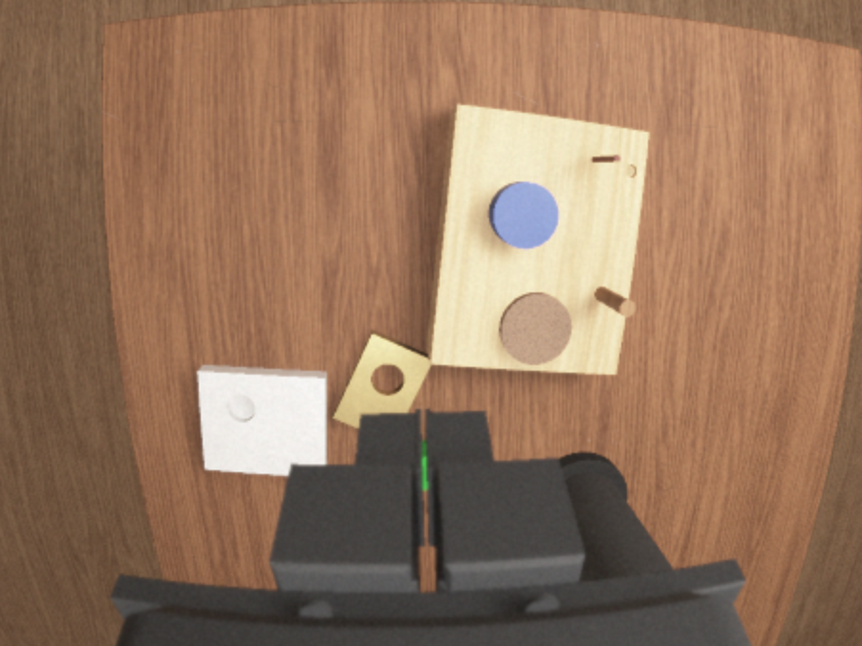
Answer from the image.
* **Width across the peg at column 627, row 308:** 1.2 centimeters
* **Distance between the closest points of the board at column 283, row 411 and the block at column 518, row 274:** 8.4 centimeters
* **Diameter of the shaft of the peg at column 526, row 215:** 4.7 centimeters
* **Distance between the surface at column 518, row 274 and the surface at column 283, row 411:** 21.7 centimeters
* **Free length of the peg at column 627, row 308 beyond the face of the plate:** 5.3 centimeters
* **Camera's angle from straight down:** 14°
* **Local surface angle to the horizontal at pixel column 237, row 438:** 0°
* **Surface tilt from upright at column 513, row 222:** 90°
